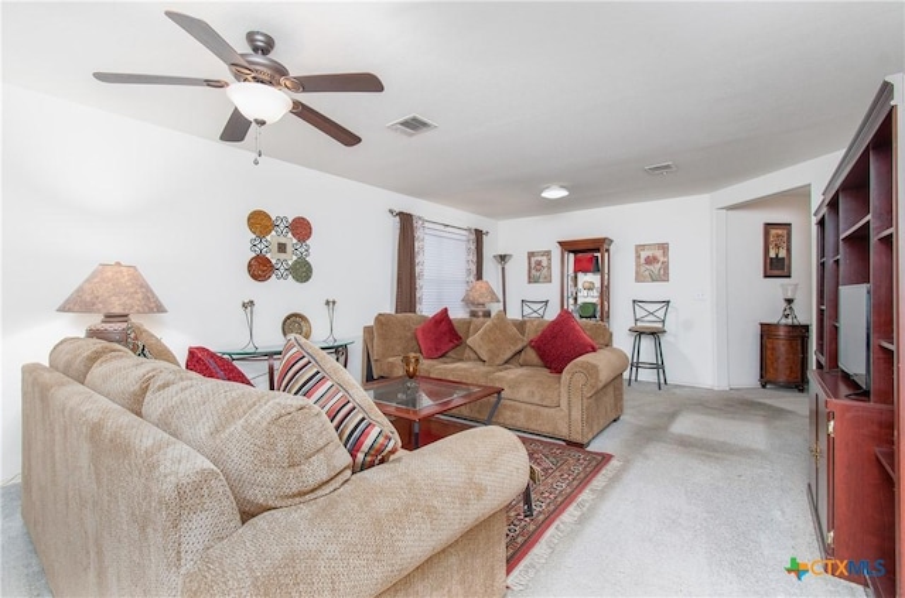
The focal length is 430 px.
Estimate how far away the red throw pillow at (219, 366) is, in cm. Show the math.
Endpoints: (186, 358), (253, 385)
True size ≈ 24.3 cm
Apparent size = √((253 - 186)² + (385 - 358)²) = 72 px
Distance = focal length × true size / apparent size = 430 × 24.3 / 72 = 145.1 cm
